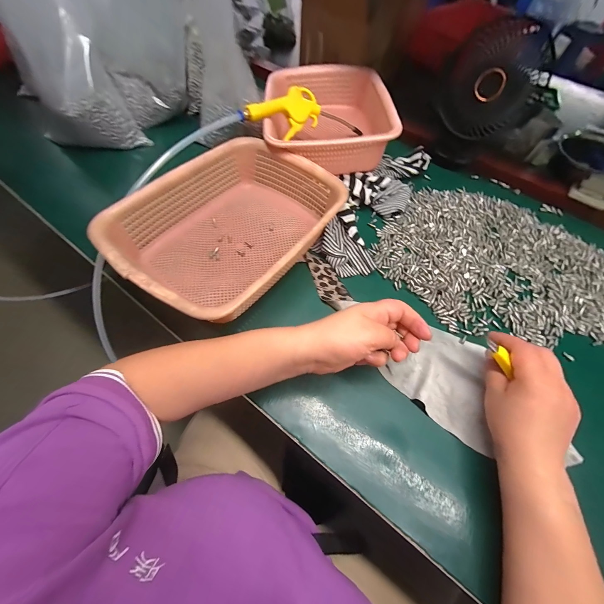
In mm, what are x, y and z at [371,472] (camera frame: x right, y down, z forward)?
(72, 177, 279)

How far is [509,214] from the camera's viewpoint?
18.88 inches

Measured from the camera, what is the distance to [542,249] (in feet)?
1.46

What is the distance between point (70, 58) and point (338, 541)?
0.81 m

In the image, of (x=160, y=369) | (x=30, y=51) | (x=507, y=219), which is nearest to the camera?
(x=160, y=369)

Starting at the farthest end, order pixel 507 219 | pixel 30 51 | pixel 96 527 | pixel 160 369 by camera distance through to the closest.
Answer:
1. pixel 507 219
2. pixel 30 51
3. pixel 160 369
4. pixel 96 527

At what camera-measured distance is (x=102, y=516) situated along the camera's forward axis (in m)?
0.17

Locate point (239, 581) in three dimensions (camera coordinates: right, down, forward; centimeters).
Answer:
(-4.4, 19.6, 18.8)

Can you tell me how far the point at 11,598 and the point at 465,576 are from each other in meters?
0.33

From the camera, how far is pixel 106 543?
168 mm

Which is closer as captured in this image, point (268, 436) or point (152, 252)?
point (152, 252)

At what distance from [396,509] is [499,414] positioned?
0.14 meters

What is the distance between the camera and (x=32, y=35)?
0.34m

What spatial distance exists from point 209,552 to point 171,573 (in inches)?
1.09

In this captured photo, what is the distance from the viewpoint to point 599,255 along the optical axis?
442 mm

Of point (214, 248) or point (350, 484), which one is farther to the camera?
point (214, 248)

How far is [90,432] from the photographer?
200 millimetres

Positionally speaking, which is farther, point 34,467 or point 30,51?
point 30,51

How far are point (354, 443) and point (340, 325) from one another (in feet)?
0.47

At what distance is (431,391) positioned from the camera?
31.6 centimetres

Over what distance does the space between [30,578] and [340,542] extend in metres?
0.40

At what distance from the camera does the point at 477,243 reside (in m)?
0.44

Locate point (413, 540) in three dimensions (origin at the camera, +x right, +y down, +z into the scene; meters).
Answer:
(0.106, 0.227, 0.255)
